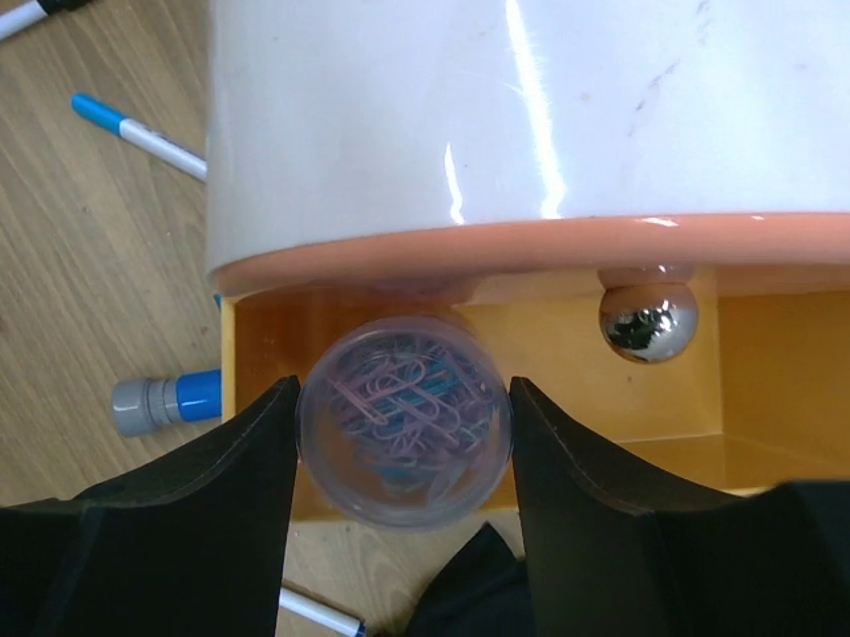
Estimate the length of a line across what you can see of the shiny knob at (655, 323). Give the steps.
True size ≈ 2.1 cm
Edges: (600, 323), (696, 323)
Apparent size = 696 - 600 = 96 px
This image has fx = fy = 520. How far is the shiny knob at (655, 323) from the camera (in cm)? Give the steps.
Distance from the camera = focal length · true size / apparent size = 520 · 2.1 / 96 = 11.4 cm
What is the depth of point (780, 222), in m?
0.08
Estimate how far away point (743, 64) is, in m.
0.08
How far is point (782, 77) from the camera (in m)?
0.08
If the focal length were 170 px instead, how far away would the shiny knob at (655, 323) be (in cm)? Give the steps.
Distance from the camera = focal length · true size / apparent size = 170 · 2.1 / 96 = 3.7 cm
